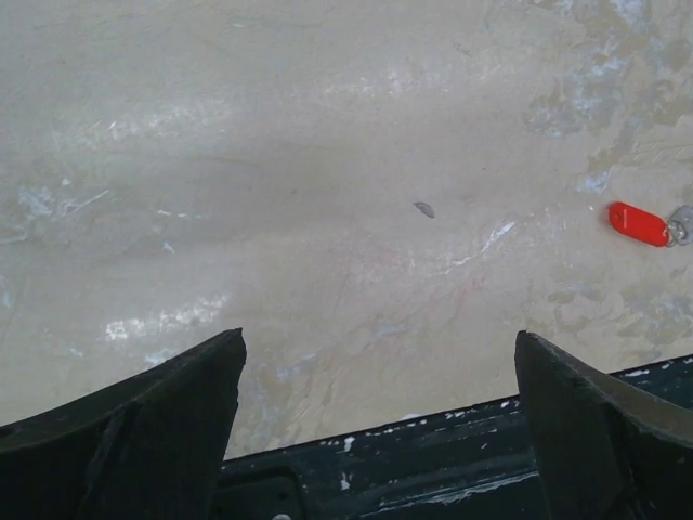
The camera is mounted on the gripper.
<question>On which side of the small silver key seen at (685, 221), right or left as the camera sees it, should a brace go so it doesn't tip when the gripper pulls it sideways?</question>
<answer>Left.</answer>
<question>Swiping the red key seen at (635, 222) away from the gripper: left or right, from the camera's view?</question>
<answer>Right.</answer>
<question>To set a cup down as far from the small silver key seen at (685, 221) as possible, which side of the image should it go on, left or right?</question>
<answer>Left.</answer>
